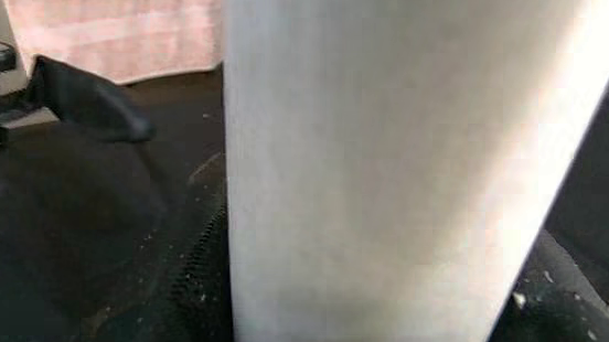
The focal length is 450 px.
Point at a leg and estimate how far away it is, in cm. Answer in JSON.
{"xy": [378, 129], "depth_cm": 4.7}
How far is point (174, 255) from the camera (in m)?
0.06
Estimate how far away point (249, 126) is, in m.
0.05
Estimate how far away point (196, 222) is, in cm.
6.6
